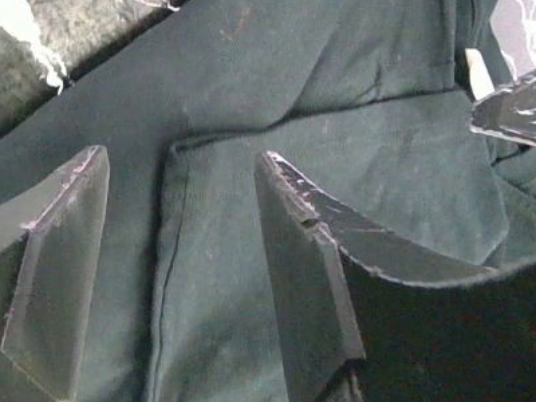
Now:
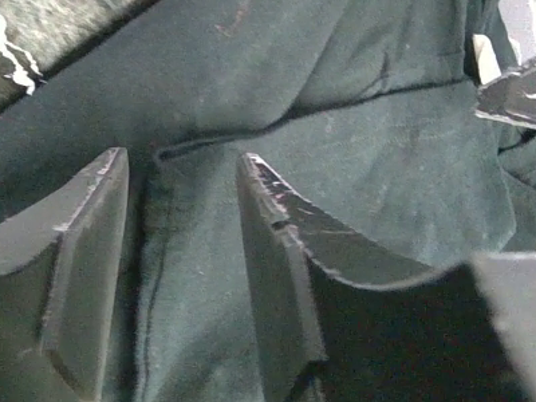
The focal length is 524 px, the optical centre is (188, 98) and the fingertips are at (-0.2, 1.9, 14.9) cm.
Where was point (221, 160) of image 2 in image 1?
[229, 154]
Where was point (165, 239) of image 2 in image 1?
[179, 223]
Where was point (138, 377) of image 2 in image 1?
[153, 347]
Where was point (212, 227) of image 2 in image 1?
[221, 215]
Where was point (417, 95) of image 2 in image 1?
[409, 102]
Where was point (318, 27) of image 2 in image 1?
[314, 37]
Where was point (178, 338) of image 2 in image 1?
[189, 315]
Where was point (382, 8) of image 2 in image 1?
[374, 22]
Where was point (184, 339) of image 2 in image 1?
[194, 317]
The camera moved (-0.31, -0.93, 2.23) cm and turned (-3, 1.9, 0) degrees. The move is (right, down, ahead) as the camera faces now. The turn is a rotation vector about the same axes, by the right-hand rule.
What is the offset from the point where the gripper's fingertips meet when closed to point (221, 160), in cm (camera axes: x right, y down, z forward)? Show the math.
In image 1: (229, 154)
Lens distortion: small
With the camera's turn undone = (229, 154) rotated by (3, -1.9, 0) degrees = (211, 126)
Disparity in y = 126 - 160 = -34 px
Pixels from centre = 126 - 98 = 28 px
Depth = (focal length * move down - pixels from centre * move ahead) / disparity = (524 * (-0.93) - 28 * 2.23) / (-34) = (-487.32 - 62.44) / (-34) = -549.76 / (-34) = 16.2 cm
Right of the camera = (x - centre x) * depth / focal length = (221 - 188) * 16.2 / 524 = 1.0 cm
Down from the camera = (y - centre y) * depth / focal length = (160 - 98) * 16.2 / 524 = 1.9 cm
From the fingertips = (right, down, depth) - fingertips = (1.0, 1.9, 16.2) - (-0.2, 1.9, 14.9) = (1.2, 0.0, 1.3) cm
Between the fingers? maybe
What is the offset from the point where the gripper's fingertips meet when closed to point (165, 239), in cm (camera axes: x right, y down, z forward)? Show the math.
In image 1: (179, 223)
Lens distortion: small
With the camera's turn undone = (179, 223) rotated by (3, -1.9, 0) degrees = (162, 194)
Disparity in y = 194 - 239 = -45 px
Pixels from centre = 194 - 98 = 96 px
Depth = (focal length * move down - pixels from centre * move ahead) / disparity = (524 * (-0.93) - 96 * 2.23) / (-45) = (-487.32 - 214.08) / (-45) = -701.4 / (-45) = 15.6 cm
Right of the camera = (x - centre x) * depth / focal length = (165 - 188) * 15.6 / 524 = -0.7 cm
Down from the camera = (y - centre y) * depth / focal length = (239 - 98) * 15.6 / 524 = 4.2 cm
From the fingertips = (right, down, depth) - fingertips = (-0.7, 4.2, 15.6) - (-0.2, 1.9, 14.9) = (-0.5, 2.3, 0.7) cm
Between the fingers? no
